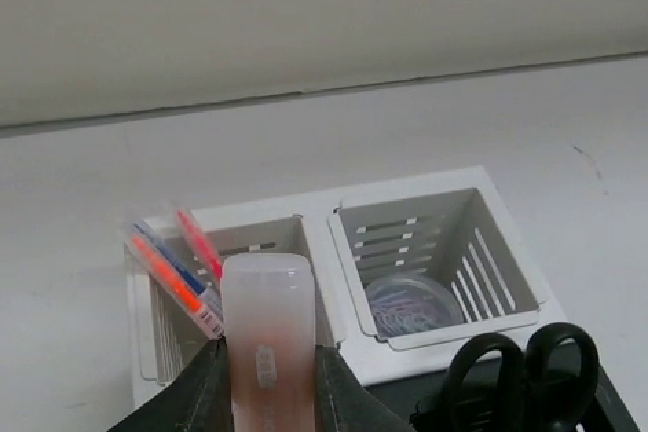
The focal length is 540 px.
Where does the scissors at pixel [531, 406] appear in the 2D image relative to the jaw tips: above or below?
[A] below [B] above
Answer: [A] below
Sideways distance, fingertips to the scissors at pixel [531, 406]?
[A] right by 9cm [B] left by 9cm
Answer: [A] right by 9cm
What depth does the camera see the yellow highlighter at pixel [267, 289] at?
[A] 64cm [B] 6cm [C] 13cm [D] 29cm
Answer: [C] 13cm
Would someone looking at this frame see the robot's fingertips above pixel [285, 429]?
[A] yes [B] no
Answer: [A] yes
